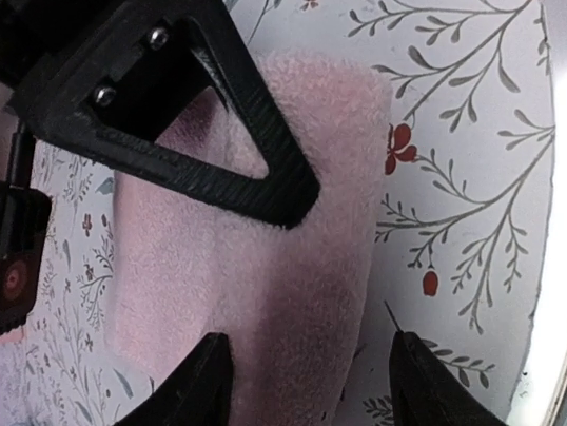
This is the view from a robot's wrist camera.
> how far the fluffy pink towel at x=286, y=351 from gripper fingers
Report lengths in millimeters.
I'd put it at 7 millimeters.
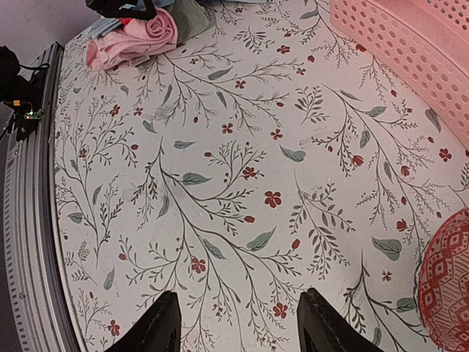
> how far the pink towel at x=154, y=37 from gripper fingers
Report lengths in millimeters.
I'd put it at 341 millimeters.
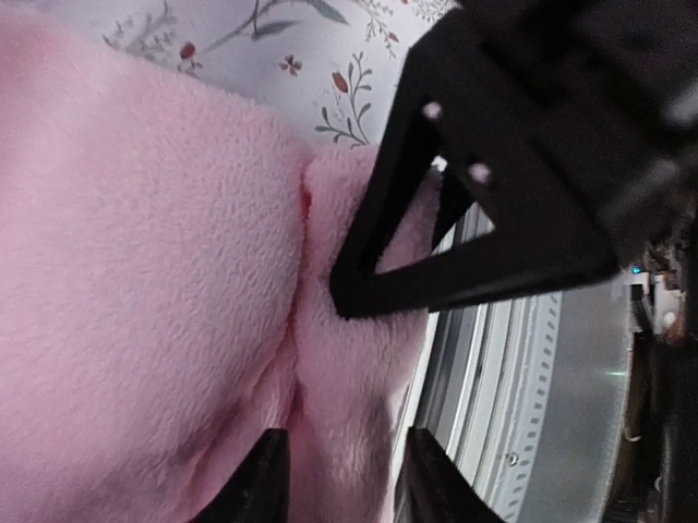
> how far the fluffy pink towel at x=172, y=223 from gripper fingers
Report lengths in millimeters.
I'd put it at 76 millimeters.
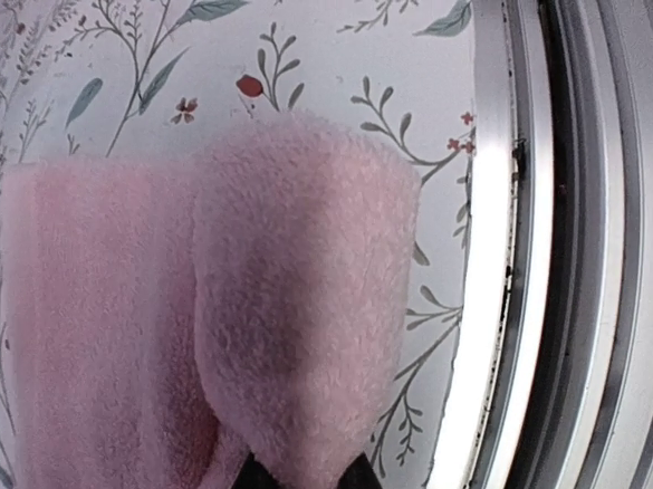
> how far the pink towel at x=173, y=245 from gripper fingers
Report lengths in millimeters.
I'd put it at 71 millimeters.
